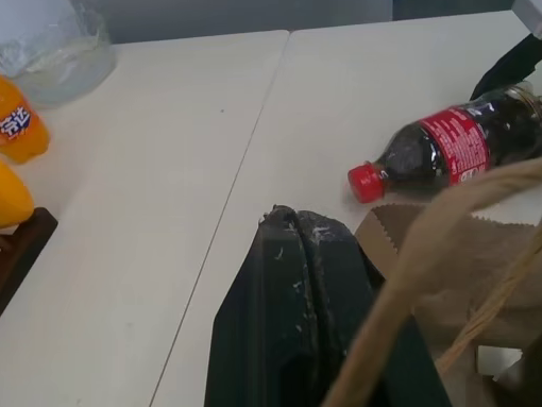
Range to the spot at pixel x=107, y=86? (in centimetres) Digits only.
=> 57.4
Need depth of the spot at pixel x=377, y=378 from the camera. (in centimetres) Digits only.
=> 6.2
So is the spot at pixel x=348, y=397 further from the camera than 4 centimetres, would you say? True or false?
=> true
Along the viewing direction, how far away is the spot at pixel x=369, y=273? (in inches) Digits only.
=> 3.0
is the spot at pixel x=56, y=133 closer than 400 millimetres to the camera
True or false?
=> false
